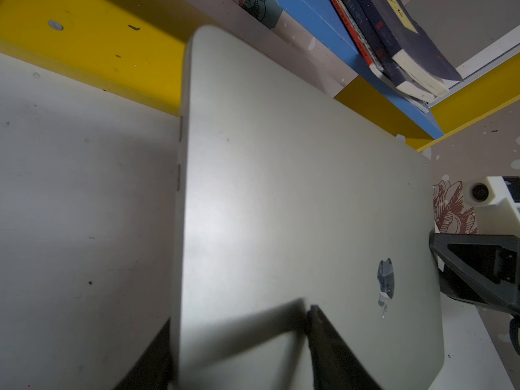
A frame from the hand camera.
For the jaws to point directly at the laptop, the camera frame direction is up.
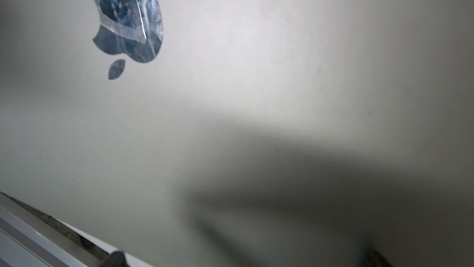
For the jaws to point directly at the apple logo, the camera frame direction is up.
